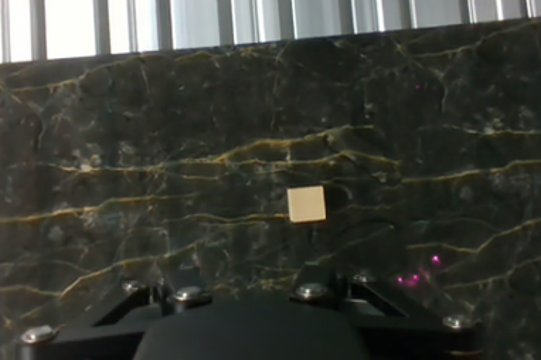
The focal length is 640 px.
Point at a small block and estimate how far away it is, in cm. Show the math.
Location: (306, 197)
Edge pixels: (290, 206), (325, 203)
Span in pixels = √((325 − 290)² + (206 − 203)²) = 35 px
Actual span ≈ 2.2 cm
Distance from the camera = focal length × actual span / span in pixels = 640 × 2.2 / 35 = 40.2 cm
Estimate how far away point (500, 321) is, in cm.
39.8
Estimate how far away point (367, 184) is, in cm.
40.5
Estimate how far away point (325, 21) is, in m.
0.419
